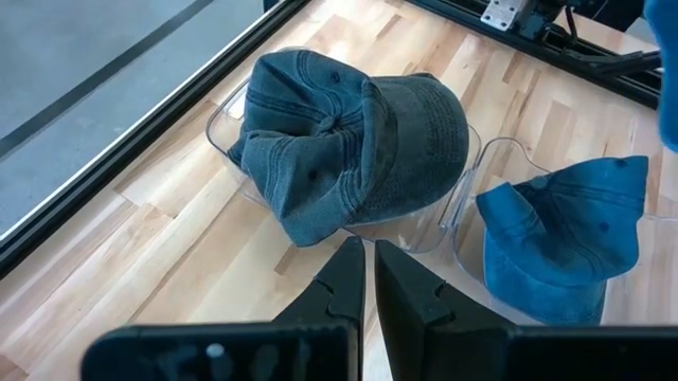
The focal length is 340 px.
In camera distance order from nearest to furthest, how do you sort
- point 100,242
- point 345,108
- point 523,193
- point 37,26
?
point 345,108
point 523,193
point 100,242
point 37,26

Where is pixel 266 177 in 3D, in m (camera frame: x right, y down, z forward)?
(-0.062, -0.014, 0.284)

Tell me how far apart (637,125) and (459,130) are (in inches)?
16.54

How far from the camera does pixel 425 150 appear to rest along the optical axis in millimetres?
303

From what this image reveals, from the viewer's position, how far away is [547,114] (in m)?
0.528

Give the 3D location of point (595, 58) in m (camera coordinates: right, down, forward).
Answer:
(0.421, -0.224, 0.562)

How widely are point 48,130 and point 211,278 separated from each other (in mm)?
1519

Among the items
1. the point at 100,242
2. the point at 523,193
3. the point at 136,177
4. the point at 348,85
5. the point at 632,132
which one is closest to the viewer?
the point at 348,85

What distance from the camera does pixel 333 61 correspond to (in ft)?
0.863

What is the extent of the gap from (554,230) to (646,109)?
408 mm

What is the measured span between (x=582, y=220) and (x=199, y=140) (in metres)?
0.440

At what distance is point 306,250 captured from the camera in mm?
392

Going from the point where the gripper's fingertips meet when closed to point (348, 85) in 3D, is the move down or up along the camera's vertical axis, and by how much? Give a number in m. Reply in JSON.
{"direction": "up", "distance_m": 0.105}

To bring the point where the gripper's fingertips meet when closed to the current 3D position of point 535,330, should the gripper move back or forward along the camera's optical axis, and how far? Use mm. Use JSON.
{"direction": "back", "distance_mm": 74}

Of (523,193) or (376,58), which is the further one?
(376,58)

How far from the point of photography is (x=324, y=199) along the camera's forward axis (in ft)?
0.864

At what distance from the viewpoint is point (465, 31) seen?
1.979 ft

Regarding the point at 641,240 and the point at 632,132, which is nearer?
the point at 641,240

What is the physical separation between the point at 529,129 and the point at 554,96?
0.093m

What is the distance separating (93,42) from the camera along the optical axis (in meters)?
1.638

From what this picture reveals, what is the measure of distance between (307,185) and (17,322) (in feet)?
1.051

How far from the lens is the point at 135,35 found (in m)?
1.685

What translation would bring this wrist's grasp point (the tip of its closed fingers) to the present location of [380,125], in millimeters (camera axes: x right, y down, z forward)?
(20, -73, 158)

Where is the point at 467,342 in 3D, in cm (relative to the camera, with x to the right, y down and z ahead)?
(1.7, 2.0, 4.7)

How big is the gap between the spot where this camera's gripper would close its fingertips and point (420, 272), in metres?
0.030

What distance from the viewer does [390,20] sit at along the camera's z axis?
600mm

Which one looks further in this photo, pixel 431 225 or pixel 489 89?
pixel 489 89
